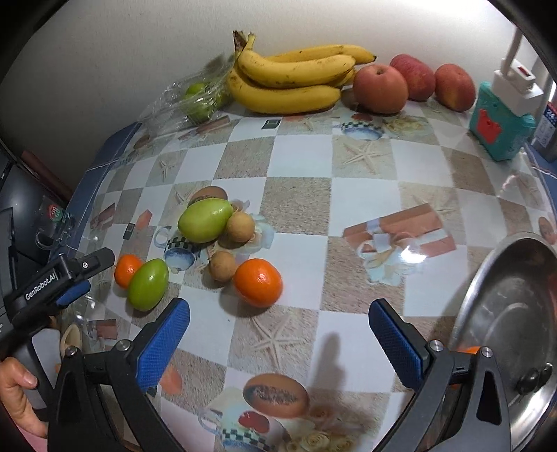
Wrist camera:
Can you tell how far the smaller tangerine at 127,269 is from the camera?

0.185 m

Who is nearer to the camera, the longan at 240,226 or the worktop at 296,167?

The longan

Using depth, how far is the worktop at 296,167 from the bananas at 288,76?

0.130 m

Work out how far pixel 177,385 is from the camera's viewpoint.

0.154 m

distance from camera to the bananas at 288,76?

0.212 m

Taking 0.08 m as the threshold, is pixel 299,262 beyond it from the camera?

Yes

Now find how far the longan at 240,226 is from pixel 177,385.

0.167 m

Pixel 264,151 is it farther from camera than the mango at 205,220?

Yes

